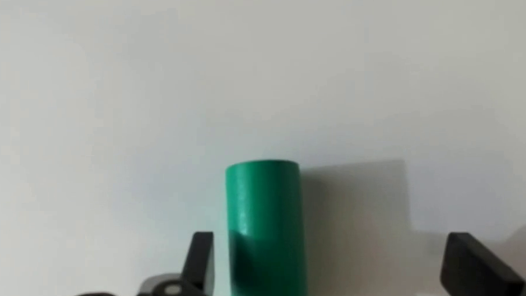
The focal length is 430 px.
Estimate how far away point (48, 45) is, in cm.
19.4
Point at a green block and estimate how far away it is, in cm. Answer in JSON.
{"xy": [263, 223], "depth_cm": 15.1}
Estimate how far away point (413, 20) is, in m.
0.182
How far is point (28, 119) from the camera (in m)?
0.191
